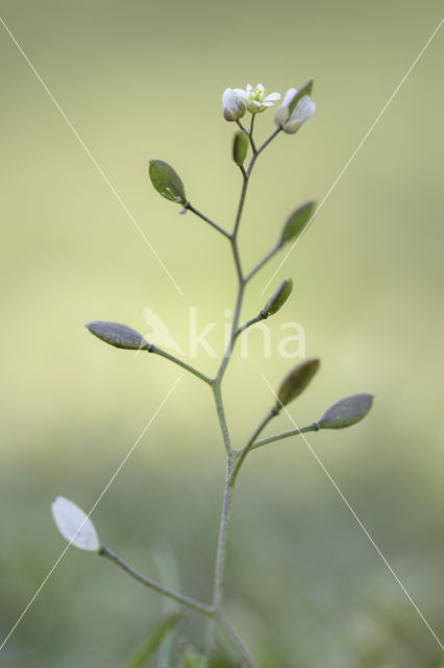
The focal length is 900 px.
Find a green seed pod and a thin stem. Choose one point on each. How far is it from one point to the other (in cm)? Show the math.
Green seed pod: at (118, 335), depth ≈ 9.2 cm
Thin stem: at (217, 395), depth ≈ 9.3 cm
Difference across the image ≈ 1.2 cm
Depth difference = 9.3 - 9.2 = 0.1 cm
Distance = √(difference across the image² + depth difference²) = √(1.2² + 0.1²) = 1.2 cm
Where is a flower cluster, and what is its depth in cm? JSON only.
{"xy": [262, 101], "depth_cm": 9.9}
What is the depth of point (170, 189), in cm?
9.5
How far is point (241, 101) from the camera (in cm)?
9.8
